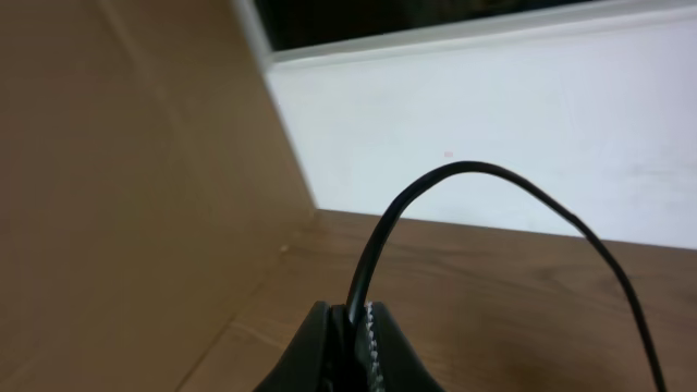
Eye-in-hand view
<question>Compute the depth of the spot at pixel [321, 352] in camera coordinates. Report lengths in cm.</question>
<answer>6.7</answer>
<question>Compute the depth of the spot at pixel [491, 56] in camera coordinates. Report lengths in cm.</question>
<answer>51.6</answer>
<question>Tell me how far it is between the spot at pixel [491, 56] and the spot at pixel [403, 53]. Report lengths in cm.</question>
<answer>13.5</answer>
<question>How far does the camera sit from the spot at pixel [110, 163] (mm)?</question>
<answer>473</answer>
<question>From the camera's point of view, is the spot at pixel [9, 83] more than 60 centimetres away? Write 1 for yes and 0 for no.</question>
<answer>0</answer>
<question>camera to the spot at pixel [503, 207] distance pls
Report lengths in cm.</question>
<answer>66.3</answer>
